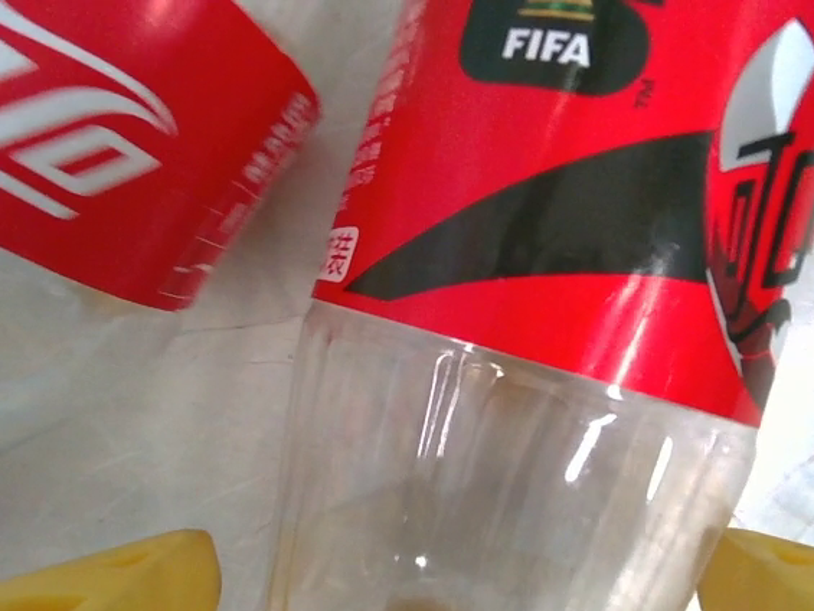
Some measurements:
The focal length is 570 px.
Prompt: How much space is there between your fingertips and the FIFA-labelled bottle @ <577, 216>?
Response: 2.4 in.

